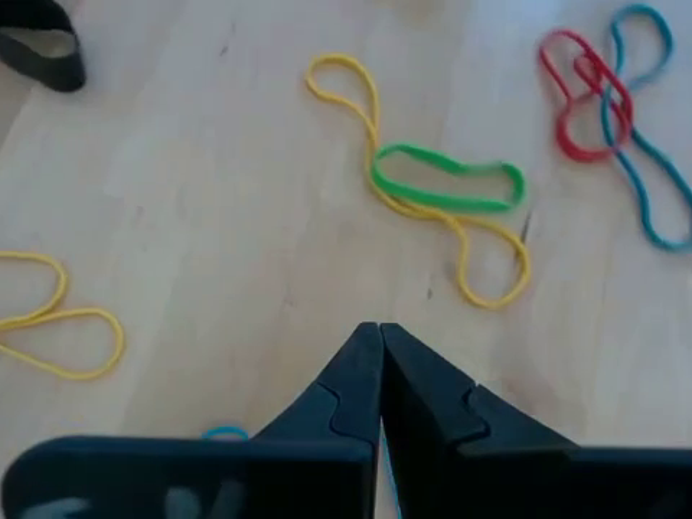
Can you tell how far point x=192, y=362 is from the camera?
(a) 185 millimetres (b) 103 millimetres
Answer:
a
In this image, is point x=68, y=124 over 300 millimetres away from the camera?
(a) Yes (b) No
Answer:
b
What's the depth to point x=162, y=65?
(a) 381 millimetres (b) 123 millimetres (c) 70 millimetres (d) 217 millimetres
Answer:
d
